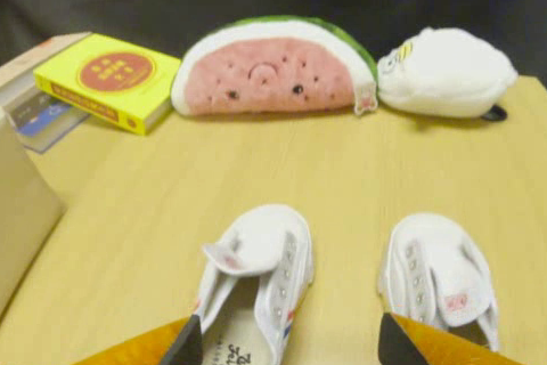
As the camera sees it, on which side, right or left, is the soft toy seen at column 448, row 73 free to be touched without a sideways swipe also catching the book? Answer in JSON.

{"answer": "right"}

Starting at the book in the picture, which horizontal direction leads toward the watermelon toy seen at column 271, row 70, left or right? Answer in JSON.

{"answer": "right"}

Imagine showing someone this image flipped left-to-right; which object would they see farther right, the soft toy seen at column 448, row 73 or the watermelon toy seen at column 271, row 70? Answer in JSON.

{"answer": "the watermelon toy"}

